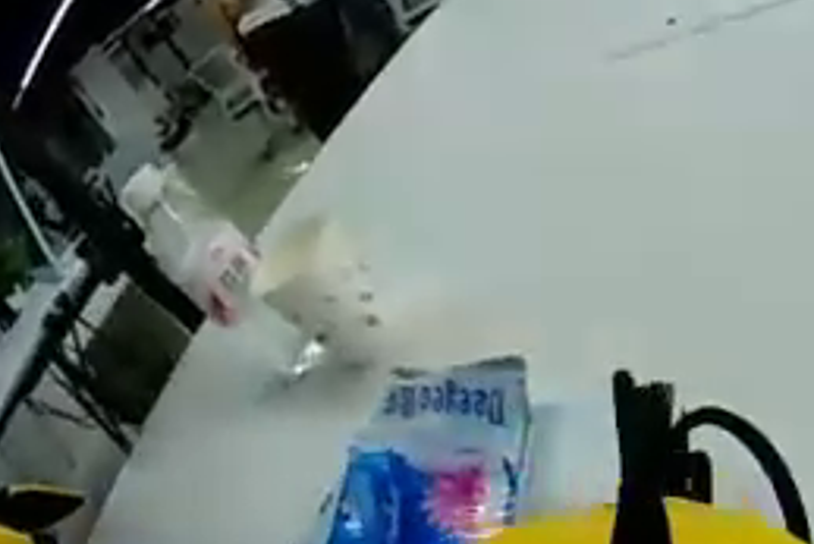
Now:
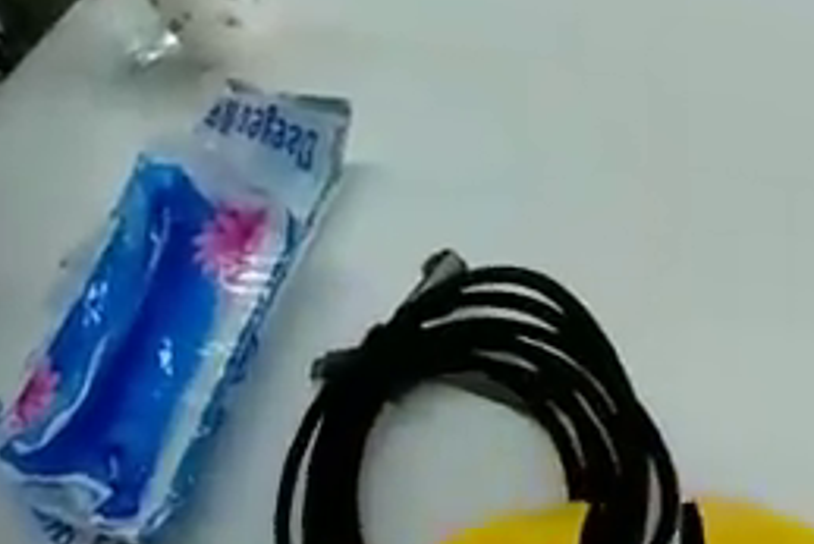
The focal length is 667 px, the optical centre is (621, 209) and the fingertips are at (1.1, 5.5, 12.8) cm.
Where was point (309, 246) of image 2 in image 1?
[526, 483]
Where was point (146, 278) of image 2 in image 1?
out of view
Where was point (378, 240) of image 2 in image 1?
[584, 461]
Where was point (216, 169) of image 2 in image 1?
[424, 442]
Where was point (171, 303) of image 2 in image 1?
out of view
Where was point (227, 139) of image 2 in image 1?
[415, 419]
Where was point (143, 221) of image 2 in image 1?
[370, 502]
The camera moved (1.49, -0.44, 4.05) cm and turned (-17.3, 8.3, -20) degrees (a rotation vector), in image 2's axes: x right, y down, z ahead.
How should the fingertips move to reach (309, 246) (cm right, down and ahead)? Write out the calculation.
Match in image 1: (526, 483)
Lens distortion: too large to triangulate
Depth by eye: about 22.5 cm
Right of the camera: about -11.4 cm
Down from the camera: about 1.4 cm
Offset = (right, down, depth) - fingertips = (-11.4, 1.4, 22.5) - (1.1, 5.5, 12.8) = (-12.5, -4.1, 9.7) cm
Would closing now pinch that exact spot? no
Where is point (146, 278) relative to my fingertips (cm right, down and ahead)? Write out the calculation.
Match in image 1: out of view, so can't triangulate
Depth by eye: about 18.9 cm
Right of the camera: about -16.6 cm
Down from the camera: about 2.4 cm
Offset = (right, down, depth) - fingertips = (-16.6, 2.4, 18.9) - (1.1, 5.5, 12.8) = (-17.7, -3.1, 6.1) cm
Would closing now pinch that exact spot? no
